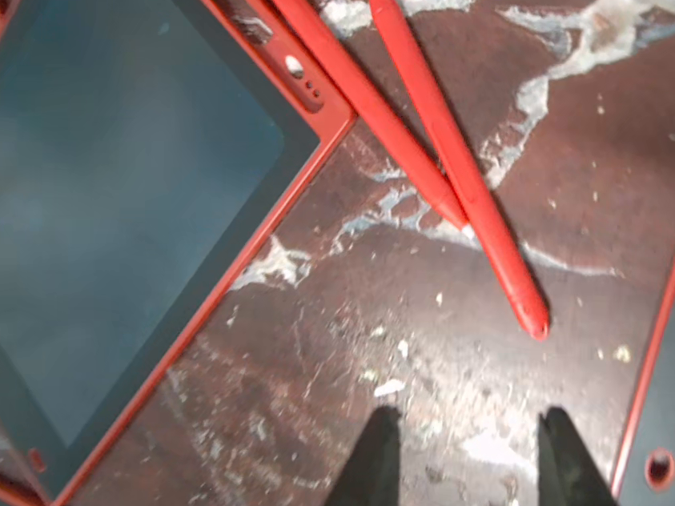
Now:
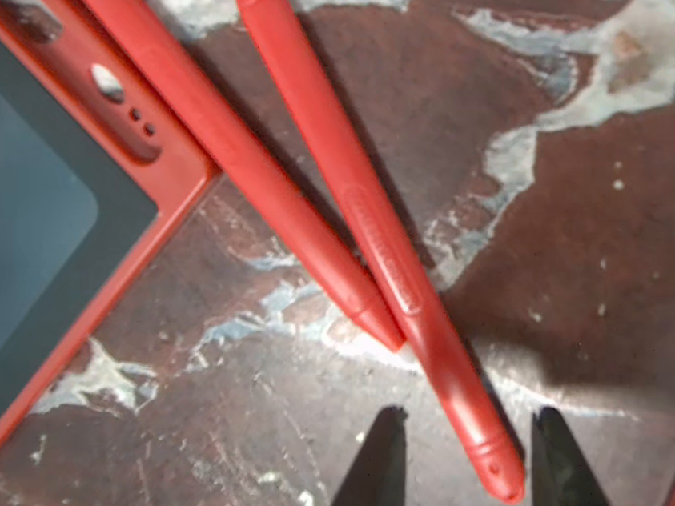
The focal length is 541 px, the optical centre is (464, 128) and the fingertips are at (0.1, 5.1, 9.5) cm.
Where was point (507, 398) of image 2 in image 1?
[535, 262]
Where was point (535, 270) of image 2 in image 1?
[551, 171]
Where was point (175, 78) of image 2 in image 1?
[334, 60]
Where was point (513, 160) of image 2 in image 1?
[534, 98]
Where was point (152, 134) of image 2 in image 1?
[318, 96]
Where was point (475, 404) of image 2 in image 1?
[514, 267]
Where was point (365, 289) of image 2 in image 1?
[444, 190]
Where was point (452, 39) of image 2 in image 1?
[496, 26]
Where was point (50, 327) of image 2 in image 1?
[248, 225]
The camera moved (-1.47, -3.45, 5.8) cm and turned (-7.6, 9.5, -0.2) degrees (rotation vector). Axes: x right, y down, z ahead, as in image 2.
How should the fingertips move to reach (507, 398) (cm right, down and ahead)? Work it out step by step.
Match in image 1: (535, 262)
Lens distortion: small
With the camera's turn undone = (535, 262) rotated by (7.6, -9.5, 0.2) degrees = (444, 187)
Parallax in y = 187 - 398 = -211 px
Pixels from centre = 187 - 128 = 59 px
Depth = (focal length * move down - pixels from centre * move ahead) / parallax = (541 * (-3.45) - 59 * 5.8) / (-211) = (-1866.45 - 342.2) / (-211) = -2208.65 / (-211) = 10.5 cm
Right of the camera ~ 0.8 cm
Down from the camera ~ 4.9 cm
From the fingertips = (right, down, depth) - fingertips = (0.8, 4.9, 10.5) - (0.1, 5.1, 9.5) = (0.7, -0.2, 1.0) cm
Between the fingers? maybe
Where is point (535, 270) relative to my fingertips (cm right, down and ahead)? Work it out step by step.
Match in image 1: (551, 171)
Lens distortion: small
With the camera's turn undone = (551, 171) rotated by (7.6, -9.5, 0.2) degrees = (460, 99)
Parallax in y = 99 - 270 = -171 px
Pixels from centre = 99 - 128 = -29 px
Depth = (focal length * move down - pixels from centre * move ahead) / parallax = (541 * (-3.45) - (-29) * 5.8) / (-171) = (-1866.45 - (-168.2)) / (-171) = -1698.25 / (-171) = 9.9 cm
Right of the camera ~ 1.3 cm
Down from the camera ~ 2.4 cm
From the fingertips = (right, down, depth) - fingertips = (1.3, 2.4, 9.9) - (0.1, 5.1, 9.5) = (1.2, -2.7, 0.4) cm
Between the fingers? no
